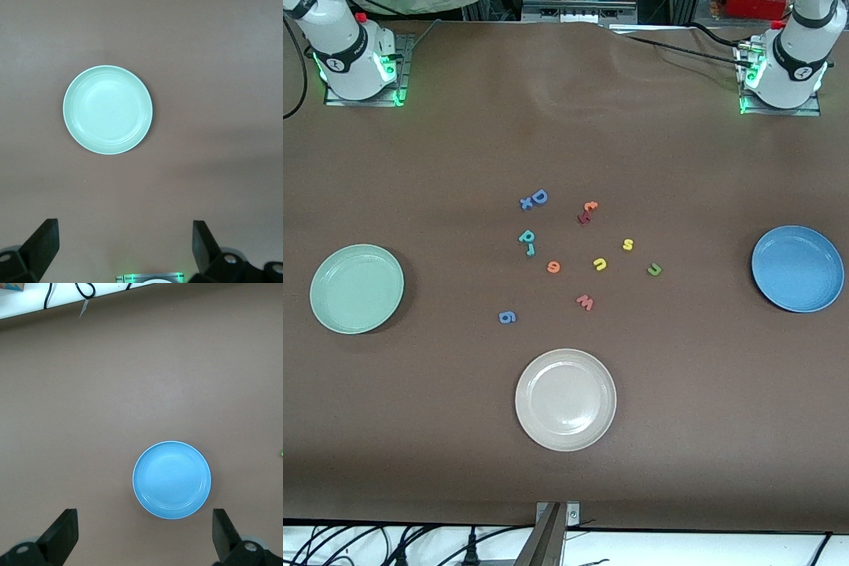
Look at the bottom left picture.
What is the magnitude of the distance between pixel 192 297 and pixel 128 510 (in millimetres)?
585

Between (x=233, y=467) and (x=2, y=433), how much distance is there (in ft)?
2.06

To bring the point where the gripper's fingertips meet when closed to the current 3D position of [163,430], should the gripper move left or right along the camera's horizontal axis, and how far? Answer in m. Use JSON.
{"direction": "right", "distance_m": 0.054}

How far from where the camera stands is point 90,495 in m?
0.62

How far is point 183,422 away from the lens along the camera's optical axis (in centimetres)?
58.9

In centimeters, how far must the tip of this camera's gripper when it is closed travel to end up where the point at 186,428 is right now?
44.3

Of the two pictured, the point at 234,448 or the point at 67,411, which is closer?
the point at 234,448

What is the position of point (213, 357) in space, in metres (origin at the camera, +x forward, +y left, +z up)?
(0.581, -0.188, 0.174)

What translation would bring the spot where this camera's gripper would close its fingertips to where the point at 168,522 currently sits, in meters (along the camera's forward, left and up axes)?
(0.427, -0.067, -0.193)

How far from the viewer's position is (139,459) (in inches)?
22.83

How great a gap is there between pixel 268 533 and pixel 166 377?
0.48m

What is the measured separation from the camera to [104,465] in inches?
24.18

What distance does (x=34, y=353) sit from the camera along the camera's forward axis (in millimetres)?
642

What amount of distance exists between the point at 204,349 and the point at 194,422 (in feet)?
0.63

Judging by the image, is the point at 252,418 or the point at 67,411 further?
the point at 67,411

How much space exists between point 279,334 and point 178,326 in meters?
0.26

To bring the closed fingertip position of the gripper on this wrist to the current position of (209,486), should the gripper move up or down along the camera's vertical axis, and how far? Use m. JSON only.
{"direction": "down", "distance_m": 0.090}

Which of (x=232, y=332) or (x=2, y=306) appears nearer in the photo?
(x=232, y=332)

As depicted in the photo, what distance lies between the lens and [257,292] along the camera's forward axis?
56.9 centimetres

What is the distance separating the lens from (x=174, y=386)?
0.59 metres

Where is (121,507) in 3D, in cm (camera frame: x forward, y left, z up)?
(60.7, 5.3, -21.9)

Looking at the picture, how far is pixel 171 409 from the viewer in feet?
1.95

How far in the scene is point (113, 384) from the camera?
0.61m

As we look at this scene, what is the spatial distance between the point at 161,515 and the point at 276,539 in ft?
1.00

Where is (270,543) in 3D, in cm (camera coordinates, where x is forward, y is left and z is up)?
(55.7, -33.3, -30.9)
